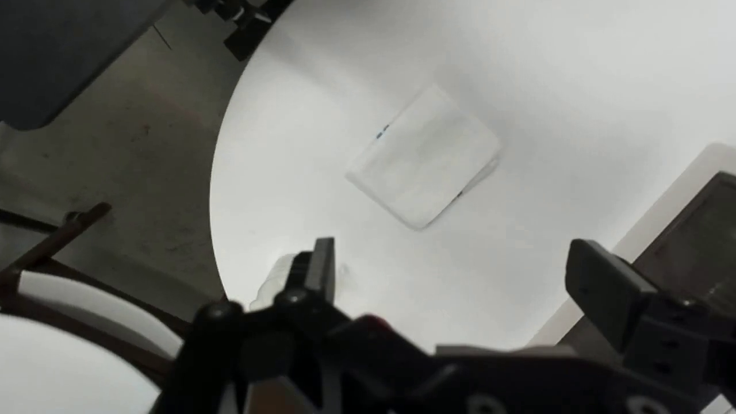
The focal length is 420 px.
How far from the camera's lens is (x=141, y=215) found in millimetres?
1467

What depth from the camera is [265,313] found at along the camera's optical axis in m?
0.115

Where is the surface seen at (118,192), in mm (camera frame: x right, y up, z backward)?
(-859, 54, -1439)

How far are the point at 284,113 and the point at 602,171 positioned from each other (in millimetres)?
472

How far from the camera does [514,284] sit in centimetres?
68.8

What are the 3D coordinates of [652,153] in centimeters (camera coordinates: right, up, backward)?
(41.3, 8.1, -61.7)

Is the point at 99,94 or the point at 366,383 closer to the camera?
the point at 366,383

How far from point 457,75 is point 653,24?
260 mm

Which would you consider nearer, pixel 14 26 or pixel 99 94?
pixel 14 26

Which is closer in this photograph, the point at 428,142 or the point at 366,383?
the point at 366,383

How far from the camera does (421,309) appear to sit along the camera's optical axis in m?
0.696

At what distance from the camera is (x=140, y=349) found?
107.0 cm

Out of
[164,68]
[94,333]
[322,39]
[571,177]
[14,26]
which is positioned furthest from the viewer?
[164,68]

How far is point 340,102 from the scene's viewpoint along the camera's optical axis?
1.918 ft

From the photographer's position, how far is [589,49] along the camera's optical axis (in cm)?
56.5

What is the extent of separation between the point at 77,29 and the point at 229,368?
0.384 m

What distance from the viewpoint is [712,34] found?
0.558 metres

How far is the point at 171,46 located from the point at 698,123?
1.325 meters

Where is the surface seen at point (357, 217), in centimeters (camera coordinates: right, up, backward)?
(-1.9, -1.2, -63.9)

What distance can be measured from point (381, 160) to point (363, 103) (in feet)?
0.270

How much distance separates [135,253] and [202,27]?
81.5 cm

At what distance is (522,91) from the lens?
1.916ft

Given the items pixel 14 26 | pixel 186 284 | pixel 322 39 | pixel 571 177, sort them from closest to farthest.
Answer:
pixel 14 26 < pixel 322 39 < pixel 571 177 < pixel 186 284
